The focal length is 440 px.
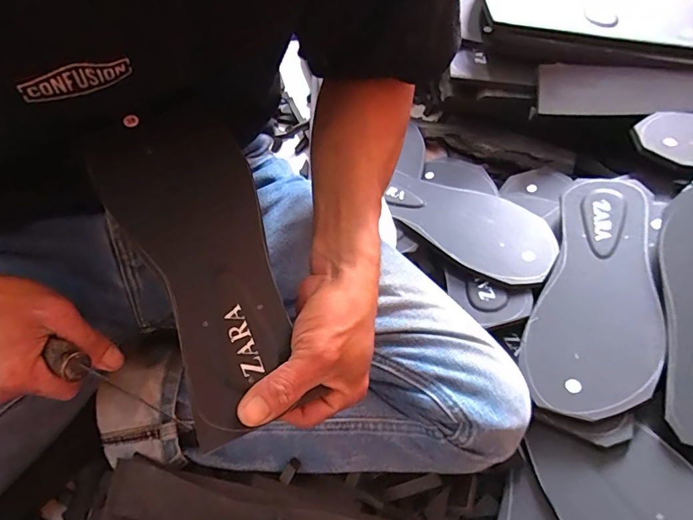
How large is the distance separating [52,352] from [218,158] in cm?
17.3

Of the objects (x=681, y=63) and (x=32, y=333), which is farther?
(x=681, y=63)

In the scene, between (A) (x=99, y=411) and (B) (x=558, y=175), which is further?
(B) (x=558, y=175)

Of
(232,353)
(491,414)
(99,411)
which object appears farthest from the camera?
(99,411)

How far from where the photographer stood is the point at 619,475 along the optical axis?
357mm

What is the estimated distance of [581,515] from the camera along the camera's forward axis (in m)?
0.35

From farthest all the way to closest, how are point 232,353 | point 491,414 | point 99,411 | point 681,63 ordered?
point 681,63
point 99,411
point 491,414
point 232,353

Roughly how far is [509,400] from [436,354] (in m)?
0.06

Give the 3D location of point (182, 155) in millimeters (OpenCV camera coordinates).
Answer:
(-119, -76, 309)

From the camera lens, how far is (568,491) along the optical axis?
365 mm

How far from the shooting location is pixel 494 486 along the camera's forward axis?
396mm

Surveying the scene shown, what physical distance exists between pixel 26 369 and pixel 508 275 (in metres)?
0.41

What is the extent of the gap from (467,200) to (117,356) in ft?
1.32

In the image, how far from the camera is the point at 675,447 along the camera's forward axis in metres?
0.35

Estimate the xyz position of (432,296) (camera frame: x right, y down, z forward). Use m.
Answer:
(0.073, 0.031, 0.385)

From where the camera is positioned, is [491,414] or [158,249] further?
[491,414]

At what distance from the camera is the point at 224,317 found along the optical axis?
0.27 metres

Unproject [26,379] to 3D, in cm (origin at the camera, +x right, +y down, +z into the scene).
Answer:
(-20.4, 7.6, 26.3)

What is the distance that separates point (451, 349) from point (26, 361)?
0.984 feet

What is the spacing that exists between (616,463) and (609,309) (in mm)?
129

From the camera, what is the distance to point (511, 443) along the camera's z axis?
1.138 feet

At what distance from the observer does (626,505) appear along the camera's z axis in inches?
13.61

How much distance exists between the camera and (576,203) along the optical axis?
0.48 m
